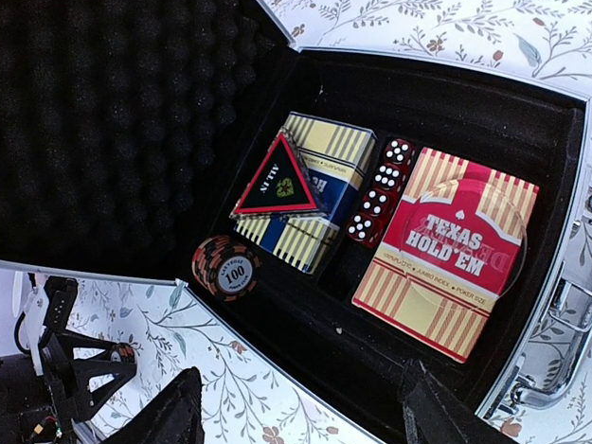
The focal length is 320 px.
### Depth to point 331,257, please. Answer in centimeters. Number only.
19

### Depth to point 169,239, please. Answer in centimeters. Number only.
22

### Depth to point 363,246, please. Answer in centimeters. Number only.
19

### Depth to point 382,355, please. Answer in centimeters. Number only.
17

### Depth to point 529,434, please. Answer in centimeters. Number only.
11

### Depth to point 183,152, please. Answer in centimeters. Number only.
20

